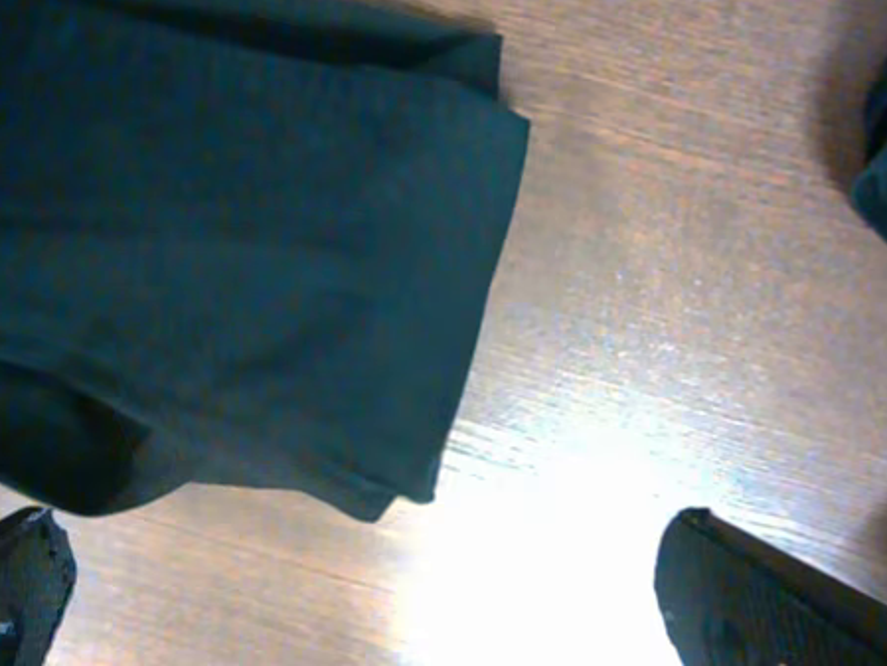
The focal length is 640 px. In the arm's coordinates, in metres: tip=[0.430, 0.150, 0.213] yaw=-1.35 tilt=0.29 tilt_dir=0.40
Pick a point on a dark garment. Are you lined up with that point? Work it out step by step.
Dark garment: at (125, 178)
Where the gripper would land: (386, 316)
Gap right in the picture: about -0.127 m
Gap up in the picture: about 0.065 m
Picture right, in the arm's axes = (cos(yaw), sin(yaw)) = (cos(-1.35), sin(-1.35)) = (0.219, -0.976)
Picture up, in the arm's axes = (-sin(yaw), cos(yaw)) = (0.976, 0.219)
Move = gap right * picture right + gap up * picture up = -0.127 * (0.219, -0.976) + 0.065 * (0.976, 0.219) = (0.036, 0.138) m
Goal = tip + move = (0.430, 0.150) + (0.036, 0.138) = (0.466, 0.288) m
Distance to move = sqrt(0.036^2 + 0.138^2) = 0.143 m
Lined up (within 0.02 m)? 0.143 >= 0.02, so no
